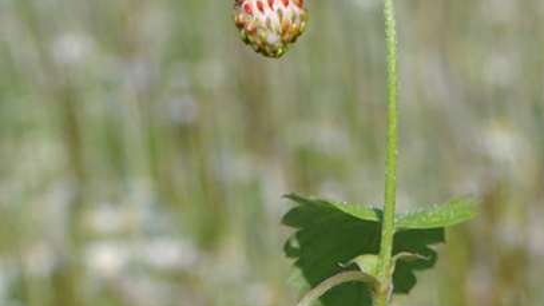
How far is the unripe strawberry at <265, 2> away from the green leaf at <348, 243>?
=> 2.6 centimeters
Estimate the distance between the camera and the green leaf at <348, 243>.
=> 15.1 centimeters
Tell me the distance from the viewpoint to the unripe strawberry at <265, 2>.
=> 14.2 centimeters
